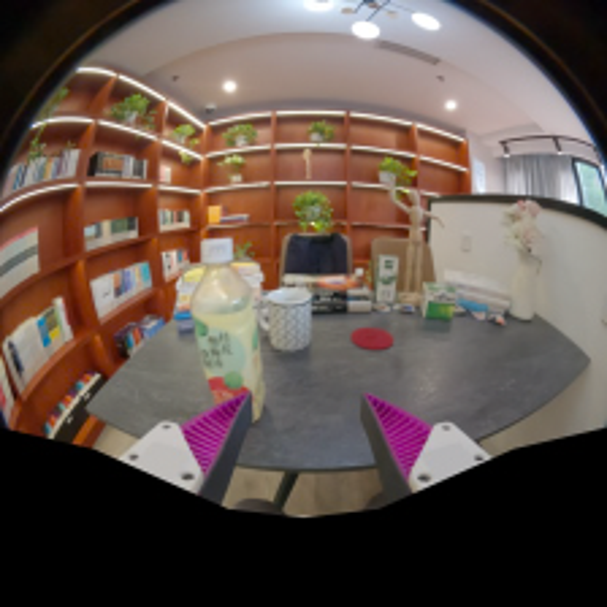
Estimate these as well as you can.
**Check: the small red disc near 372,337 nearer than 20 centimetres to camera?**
No

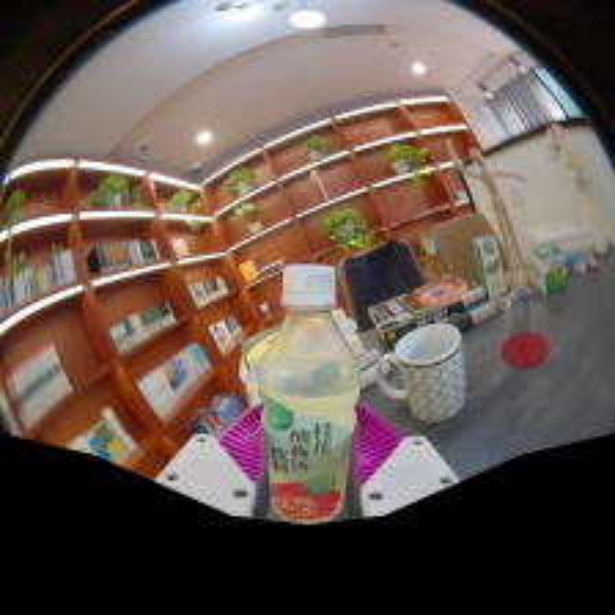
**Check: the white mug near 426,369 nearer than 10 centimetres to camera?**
No

